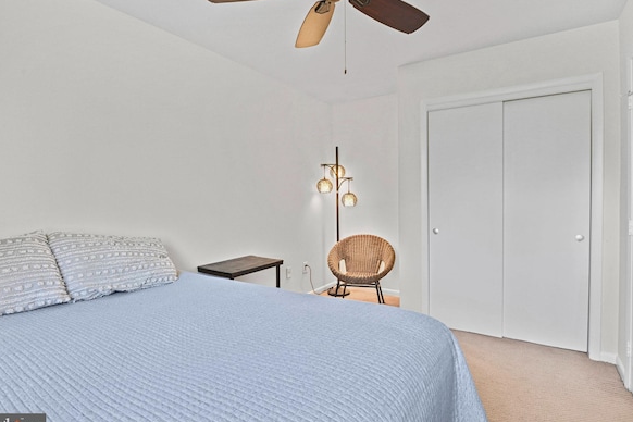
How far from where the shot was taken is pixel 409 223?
333 cm

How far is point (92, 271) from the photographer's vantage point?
1.80 meters

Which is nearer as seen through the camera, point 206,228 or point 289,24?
point 289,24

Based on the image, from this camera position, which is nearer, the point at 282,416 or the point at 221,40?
the point at 282,416

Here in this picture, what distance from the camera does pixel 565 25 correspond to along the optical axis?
2.51 meters

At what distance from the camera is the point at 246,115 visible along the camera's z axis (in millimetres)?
3249

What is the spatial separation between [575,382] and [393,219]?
233cm

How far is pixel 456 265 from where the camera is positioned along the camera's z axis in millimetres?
3150

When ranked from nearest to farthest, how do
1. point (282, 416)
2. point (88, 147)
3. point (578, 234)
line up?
point (282, 416)
point (88, 147)
point (578, 234)

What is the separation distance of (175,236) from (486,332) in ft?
8.99

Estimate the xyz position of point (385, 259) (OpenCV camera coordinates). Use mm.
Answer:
(774, 539, 3882)

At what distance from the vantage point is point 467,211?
308 cm

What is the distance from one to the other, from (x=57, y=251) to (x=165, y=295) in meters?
0.59

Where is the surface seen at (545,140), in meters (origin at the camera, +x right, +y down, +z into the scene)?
(1.83, -0.56, 2.74)

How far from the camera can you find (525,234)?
2851 mm

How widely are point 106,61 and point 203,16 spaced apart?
2.28 ft

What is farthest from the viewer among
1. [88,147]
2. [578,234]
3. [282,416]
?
[578,234]

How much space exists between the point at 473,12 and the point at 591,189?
1.57m

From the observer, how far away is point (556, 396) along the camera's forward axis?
83.1 inches

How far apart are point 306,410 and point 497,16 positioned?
2.70 m

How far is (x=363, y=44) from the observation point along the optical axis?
9.10 ft

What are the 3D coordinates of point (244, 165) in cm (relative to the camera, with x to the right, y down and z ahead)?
(-67, -42, 323)

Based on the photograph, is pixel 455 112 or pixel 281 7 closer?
pixel 281 7
